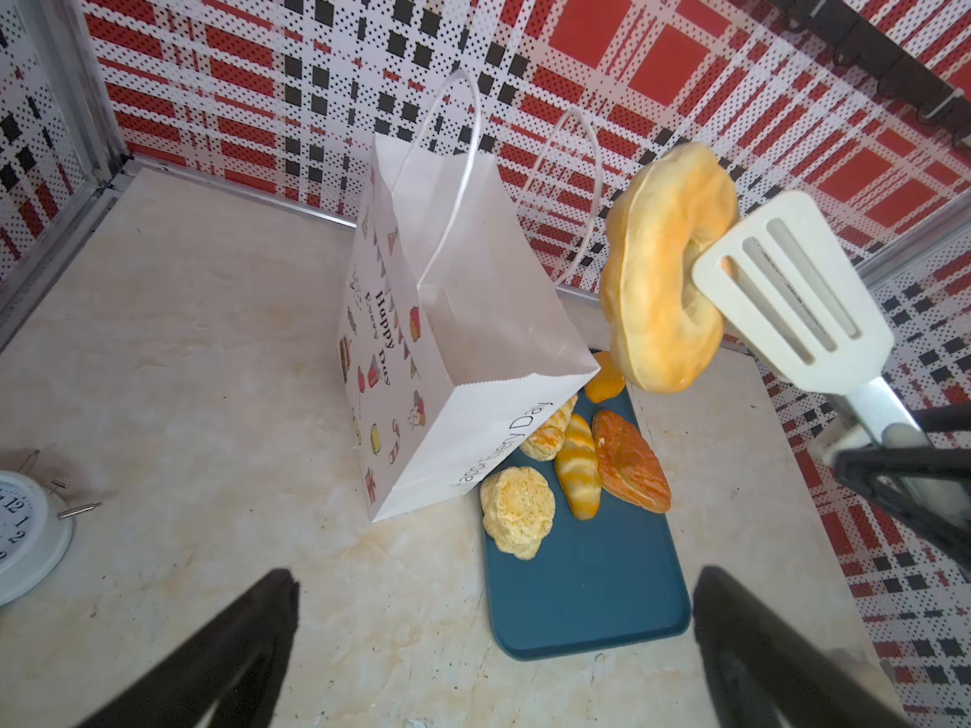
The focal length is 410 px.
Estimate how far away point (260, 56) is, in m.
0.479
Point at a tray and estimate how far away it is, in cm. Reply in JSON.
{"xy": [598, 593], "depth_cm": 47.9}
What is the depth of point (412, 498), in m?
0.400
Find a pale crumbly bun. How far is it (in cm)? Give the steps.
Location: (516, 498)
Opposite edges: (483, 518), (554, 508)
Size in pixels = sqrt((554 - 483)^2 + (518 - 508)^2) = 72 px
True size ≈ 8.2 cm
Depth = focal length * true size / size in pixels = 410 * 8.2 / 72 = 46.7 cm
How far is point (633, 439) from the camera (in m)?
0.568
